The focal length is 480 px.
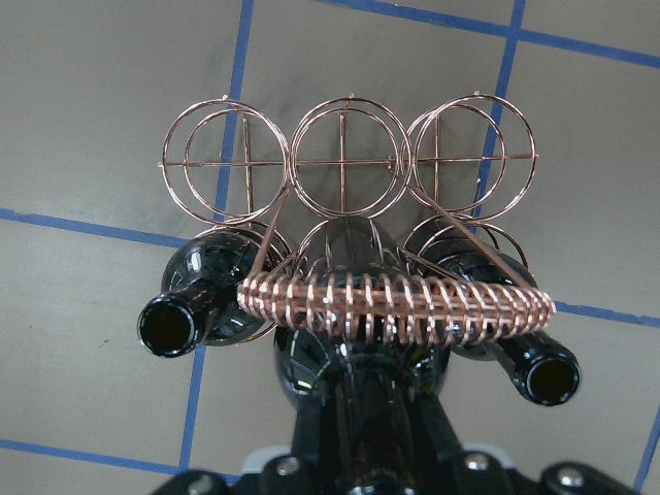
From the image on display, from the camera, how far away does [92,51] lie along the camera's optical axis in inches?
16.55

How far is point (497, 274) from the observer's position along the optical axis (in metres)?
0.290

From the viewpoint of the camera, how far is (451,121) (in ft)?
1.430

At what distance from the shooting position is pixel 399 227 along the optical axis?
448 millimetres

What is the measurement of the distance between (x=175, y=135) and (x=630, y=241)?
17.38 inches

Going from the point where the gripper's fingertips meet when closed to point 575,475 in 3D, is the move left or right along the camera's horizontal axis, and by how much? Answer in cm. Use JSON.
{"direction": "right", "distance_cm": 4.1}

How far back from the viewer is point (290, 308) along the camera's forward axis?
136mm

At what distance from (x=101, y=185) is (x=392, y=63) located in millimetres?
288

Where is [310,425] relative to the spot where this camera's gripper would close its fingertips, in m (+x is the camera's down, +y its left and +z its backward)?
(-0.009, 0.018, 0.025)

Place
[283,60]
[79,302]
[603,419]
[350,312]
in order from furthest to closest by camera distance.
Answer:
[603,419] > [79,302] > [283,60] > [350,312]

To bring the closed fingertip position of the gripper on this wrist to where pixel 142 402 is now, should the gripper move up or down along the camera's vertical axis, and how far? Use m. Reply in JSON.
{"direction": "down", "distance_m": 0.099}

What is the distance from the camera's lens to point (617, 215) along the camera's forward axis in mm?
453

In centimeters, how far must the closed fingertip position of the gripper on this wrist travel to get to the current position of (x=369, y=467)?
5.1

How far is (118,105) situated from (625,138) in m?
0.466

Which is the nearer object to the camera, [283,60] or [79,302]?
[283,60]

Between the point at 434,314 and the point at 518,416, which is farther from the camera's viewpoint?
the point at 518,416

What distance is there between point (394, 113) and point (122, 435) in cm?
41.8

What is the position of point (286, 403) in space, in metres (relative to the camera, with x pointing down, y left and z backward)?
(0.161, 0.051, -0.482)

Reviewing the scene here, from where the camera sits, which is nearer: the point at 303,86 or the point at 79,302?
the point at 303,86

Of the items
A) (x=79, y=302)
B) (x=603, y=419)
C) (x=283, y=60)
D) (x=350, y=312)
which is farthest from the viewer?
(x=603, y=419)

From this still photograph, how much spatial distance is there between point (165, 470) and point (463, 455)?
468 millimetres

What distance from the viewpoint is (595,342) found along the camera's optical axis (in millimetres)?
476

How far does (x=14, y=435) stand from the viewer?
0.483m

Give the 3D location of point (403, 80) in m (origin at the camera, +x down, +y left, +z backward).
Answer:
(-0.147, -0.061, -0.428)

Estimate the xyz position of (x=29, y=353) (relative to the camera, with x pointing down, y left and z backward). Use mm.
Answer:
(107, 303, -468)

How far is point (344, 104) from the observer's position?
16.93 inches

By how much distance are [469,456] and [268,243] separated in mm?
162
